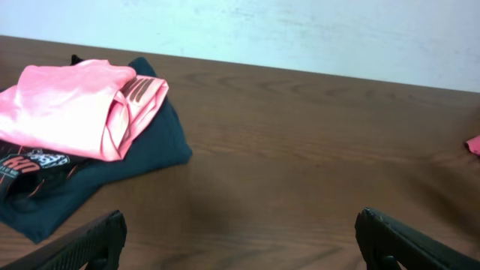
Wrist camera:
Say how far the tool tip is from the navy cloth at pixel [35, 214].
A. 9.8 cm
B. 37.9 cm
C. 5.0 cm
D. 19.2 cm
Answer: B.
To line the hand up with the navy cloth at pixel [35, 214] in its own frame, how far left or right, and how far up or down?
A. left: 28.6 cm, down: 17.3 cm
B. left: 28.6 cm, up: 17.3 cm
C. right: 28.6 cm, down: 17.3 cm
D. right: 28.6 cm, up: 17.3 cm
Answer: A.
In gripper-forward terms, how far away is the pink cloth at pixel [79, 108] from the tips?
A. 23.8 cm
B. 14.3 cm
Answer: A.
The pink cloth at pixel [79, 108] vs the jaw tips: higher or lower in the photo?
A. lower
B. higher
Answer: B.
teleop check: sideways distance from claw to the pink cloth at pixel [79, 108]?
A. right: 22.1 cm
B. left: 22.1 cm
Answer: B.
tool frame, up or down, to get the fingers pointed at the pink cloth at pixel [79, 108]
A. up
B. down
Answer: B.
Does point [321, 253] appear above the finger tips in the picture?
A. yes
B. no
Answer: B.
